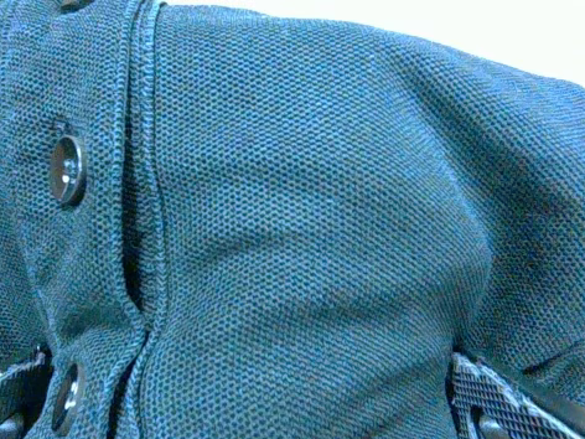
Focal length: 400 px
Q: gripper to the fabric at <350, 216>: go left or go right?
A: Right
